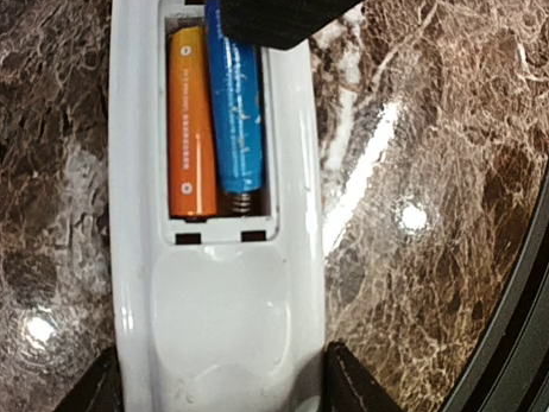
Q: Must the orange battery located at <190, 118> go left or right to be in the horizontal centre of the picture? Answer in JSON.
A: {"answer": "right"}
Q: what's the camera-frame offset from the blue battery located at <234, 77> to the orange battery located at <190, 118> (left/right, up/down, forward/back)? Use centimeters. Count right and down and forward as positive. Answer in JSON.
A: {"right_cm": -0.9, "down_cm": 0.9, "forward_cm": 0.1}
